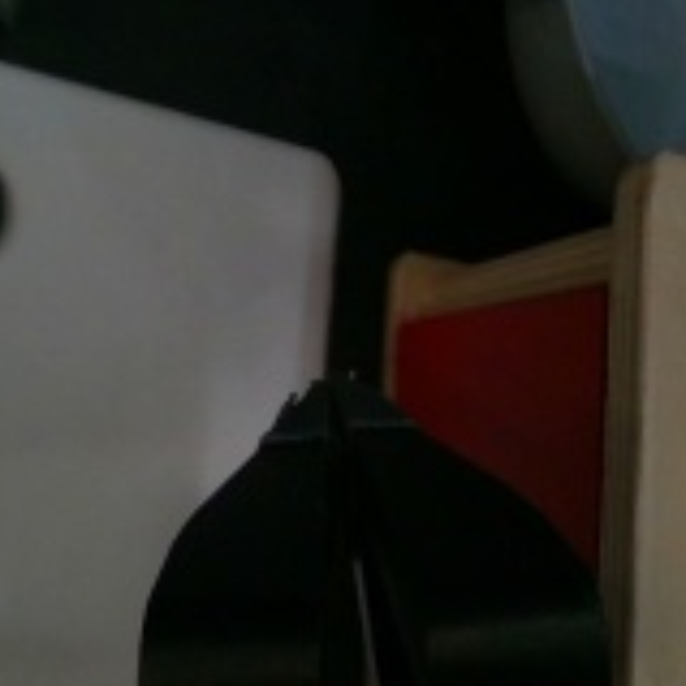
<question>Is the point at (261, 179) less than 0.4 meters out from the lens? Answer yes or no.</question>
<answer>Yes</answer>
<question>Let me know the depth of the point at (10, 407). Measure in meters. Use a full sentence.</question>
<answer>The camera is separated from the point at (10, 407) by 0.220 meters.</answer>
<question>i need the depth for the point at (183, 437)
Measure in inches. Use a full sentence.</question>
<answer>The camera sees the point at (183, 437) at a depth of 9.5 inches.</answer>
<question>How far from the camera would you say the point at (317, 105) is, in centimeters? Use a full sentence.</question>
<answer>The distance between the lens and the point at (317, 105) is 27.1 centimeters.</answer>
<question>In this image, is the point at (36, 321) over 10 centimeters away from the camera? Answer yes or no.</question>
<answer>Yes</answer>
